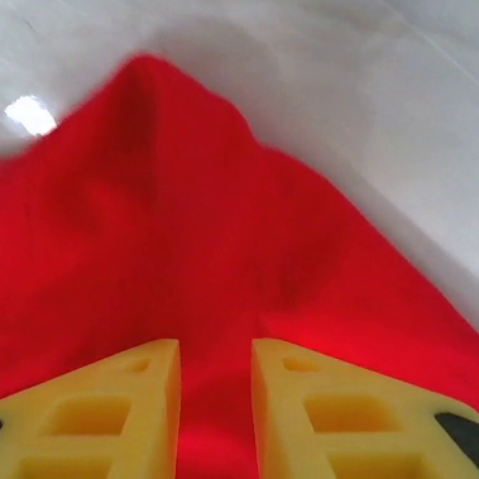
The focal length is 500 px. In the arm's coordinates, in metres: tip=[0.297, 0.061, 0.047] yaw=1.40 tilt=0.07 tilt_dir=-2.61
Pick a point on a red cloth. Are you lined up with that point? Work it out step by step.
Red cloth: pixel (147, 223)
Where the gripper would land: (218, 300)
Error right in the image ≈ -0.015 m
Error up in the image ≈ 0.018 m
Image right, in the arm's axes = (cos(yaw), sin(yaw)) = (cos(1.40), sin(1.40)) = (0.170, 0.985)
Image up, in the arm's axes = (-sin(yaw), cos(yaw)) = (-0.985, 0.170)
Move = error right · image right + error up · image up = -0.015 · (0.170, 0.985) + 0.018 · (-0.985, 0.170) = (-0.020, -0.012) m
Target = tip + move = (0.297, 0.061) + (-0.020, -0.012) = (0.277, 0.049) m
Length of the move = √((-0.020)² + (-0.012)²) = 0.023 m
Lined up (within 0.02 m)? 0.023 ≥ 0.02, so no
